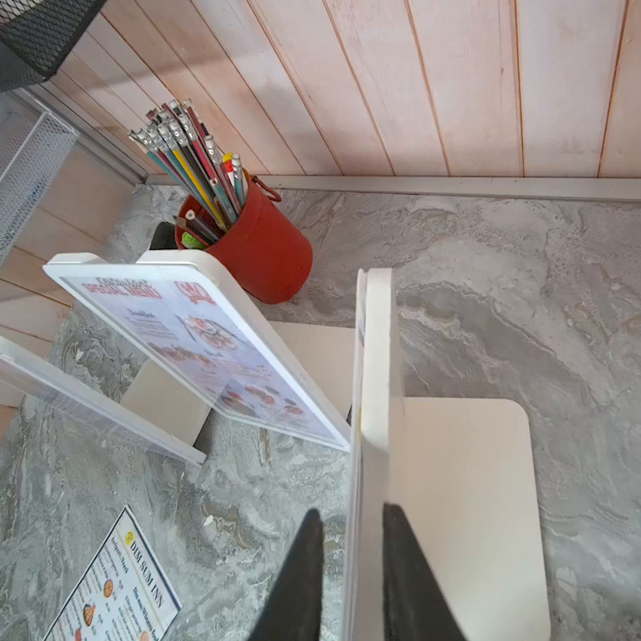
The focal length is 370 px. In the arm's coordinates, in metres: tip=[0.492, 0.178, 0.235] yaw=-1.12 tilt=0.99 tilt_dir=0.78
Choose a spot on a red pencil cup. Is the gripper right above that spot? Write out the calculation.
Red pencil cup: at (265, 252)
Going straight down, the gripper lands at: (358, 529)
Error right in the image: about -0.172 m
Error up in the image: about 0.222 m
Image right, in the arm's axes = (cos(yaw), sin(yaw)) = (cos(-1.12), sin(-1.12)) = (0.436, -0.900)
Image up, in the arm's axes = (-sin(yaw), cos(yaw)) = (0.900, 0.436)
Move = error right * image right + error up * image up = -0.172 * (0.436, -0.900) + 0.222 * (0.900, 0.436) = (0.125, 0.252) m
Goal = tip + move = (0.492, 0.178) + (0.125, 0.252) = (0.617, 0.430) m
Length of the move = sqrt(0.125^2 + 0.252^2) = 0.281 m
Lined up (within 0.02 m)? 0.281 >= 0.02, so no
